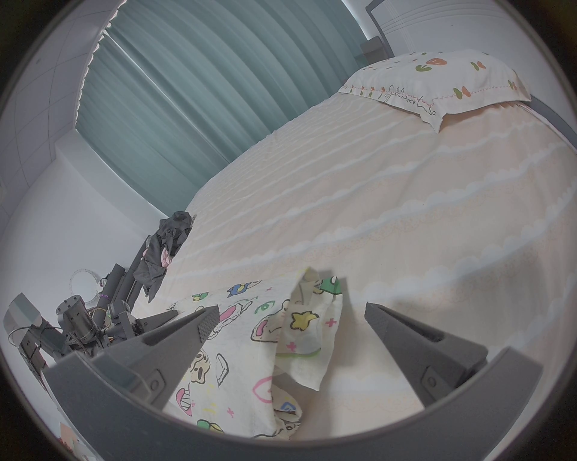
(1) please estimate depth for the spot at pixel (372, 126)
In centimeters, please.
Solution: Looks like 28.7 centimeters.
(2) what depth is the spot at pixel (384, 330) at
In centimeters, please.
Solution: 6.8 centimeters, roughly.
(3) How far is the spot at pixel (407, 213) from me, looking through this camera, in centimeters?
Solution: Estimated at 14.2 centimeters.
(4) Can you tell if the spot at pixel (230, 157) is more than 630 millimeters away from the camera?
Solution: Yes
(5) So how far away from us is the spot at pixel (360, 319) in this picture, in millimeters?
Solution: Estimated at 118 millimeters.
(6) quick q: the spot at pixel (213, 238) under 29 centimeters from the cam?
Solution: No
